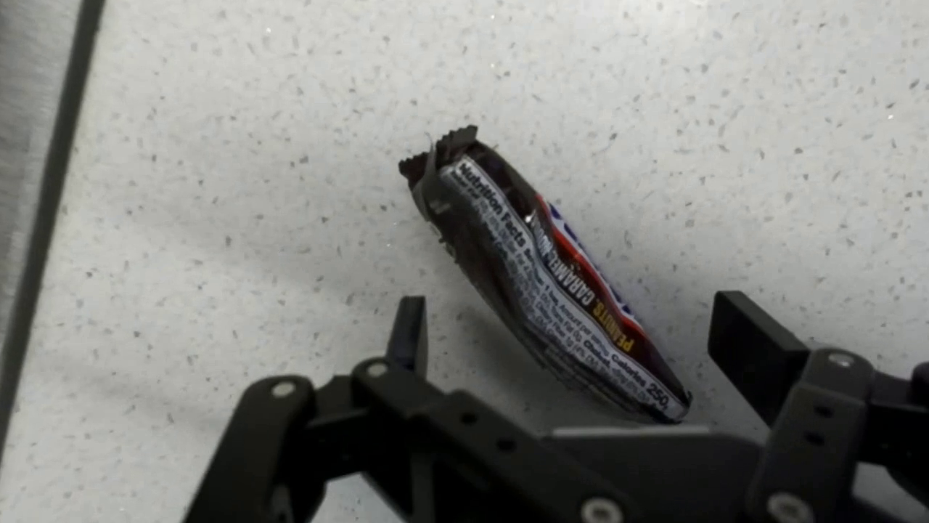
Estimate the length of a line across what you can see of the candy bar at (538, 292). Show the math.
True span ≈ 3.7 cm
Endpoints: (502, 321), (588, 254)
Apparent span = √((588 - 502)² + (321 - 254)²) = 109 px
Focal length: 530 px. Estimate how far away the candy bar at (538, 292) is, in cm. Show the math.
Depth = focal length × true span / apparent span = 530 × 3.7 / 109 = 18.0 cm
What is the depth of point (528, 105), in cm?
17.5
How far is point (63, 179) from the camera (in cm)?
18.5
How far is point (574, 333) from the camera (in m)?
0.171
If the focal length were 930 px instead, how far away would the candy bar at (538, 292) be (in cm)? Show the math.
Depth = focal length × true span / apparent span = 930 × 3.7 / 109 = 31.6 cm
